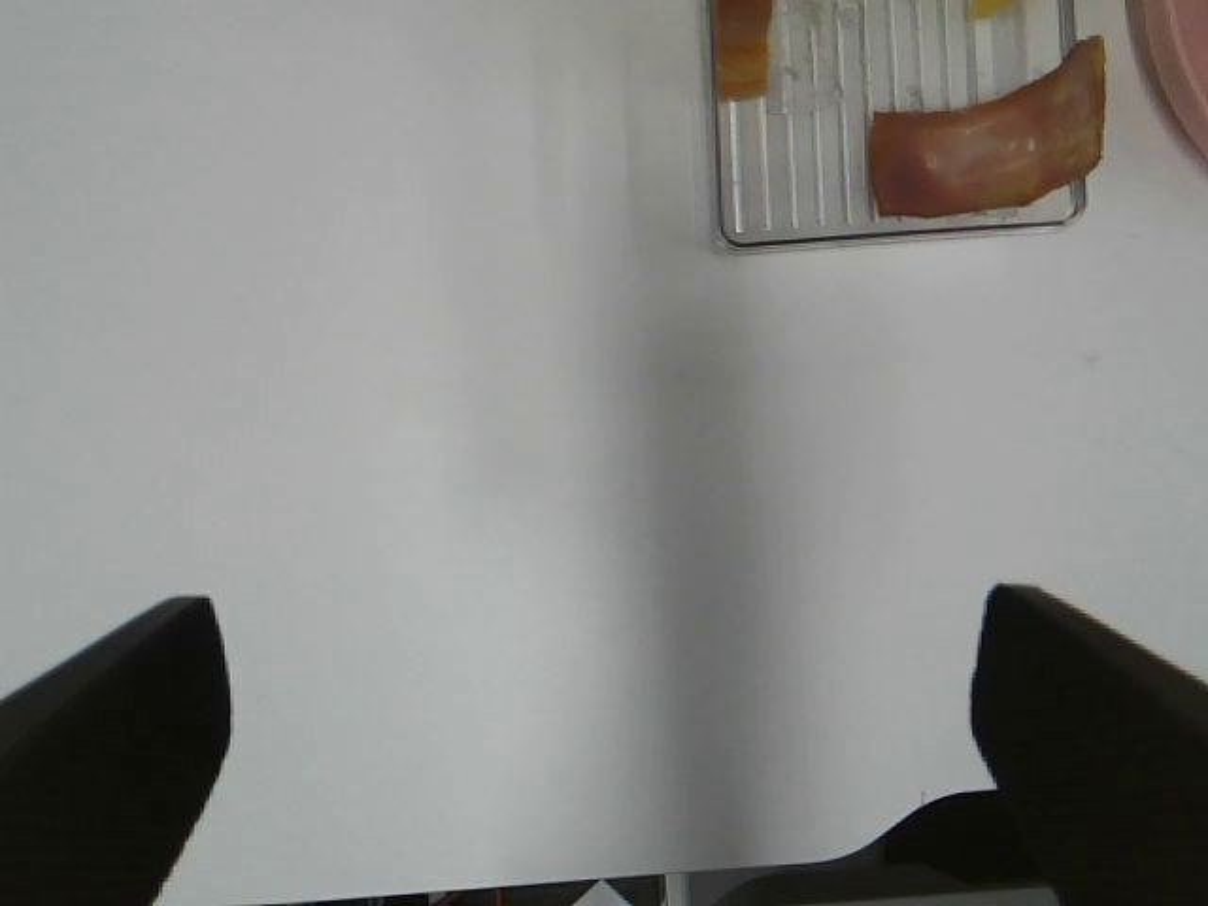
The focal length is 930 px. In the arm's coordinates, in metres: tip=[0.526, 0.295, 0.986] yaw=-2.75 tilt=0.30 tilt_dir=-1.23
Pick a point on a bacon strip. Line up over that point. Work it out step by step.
Bacon strip: at (1001, 151)
Where the gripper would land: (577, 450)
Offset right in the image ≈ 0.157 m
Offset up in the image ≈ 0.117 m
Image right, in the arm's axes = (cos(yaw), sin(yaw)) = (cos(-2.75), sin(-2.75)) = (-0.924, -0.382)
Image up, in the arm's axes = (-sin(yaw), cos(yaw)) = (0.382, -0.924)
Move = offset right × image right + offset up × image up = 0.157 × (-0.924, -0.382) + 0.117 × (0.382, -0.924) = (-0.100, -0.168) m
Goal = tip + move = (0.526, 0.295) + (-0.100, -0.168) = (0.426, 0.127) m
Distance to move = √((-0.100)² + (-0.168)²) = 0.196 m
Already lined up (within 0.02 m)? 0.196 ≥ 0.02, so no
